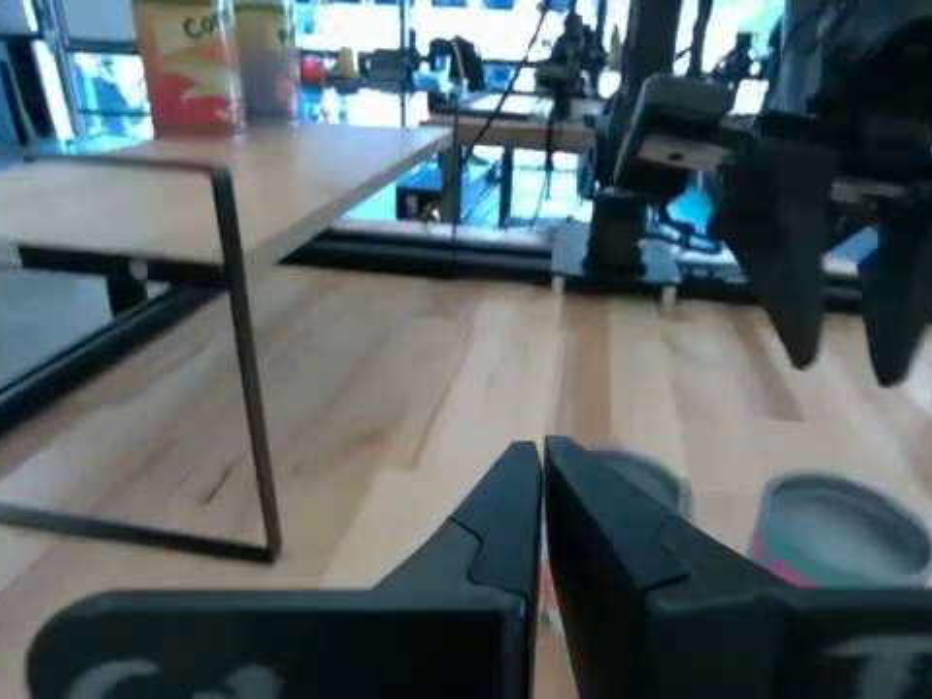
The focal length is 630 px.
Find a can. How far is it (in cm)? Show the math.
Location: (187, 28)
Edges: (146, 71), (237, 62)
Apparent size = sqrt((237 - 146)^2 + (71 - 62)^2) = 91 px
Actual size: about 6.2 cm
Depth = focal length * actual size / apparent size = 630 * 6.2 / 91 = 42.9 cm
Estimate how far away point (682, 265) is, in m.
0.644
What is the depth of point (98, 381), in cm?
44.0
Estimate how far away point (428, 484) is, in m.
0.357
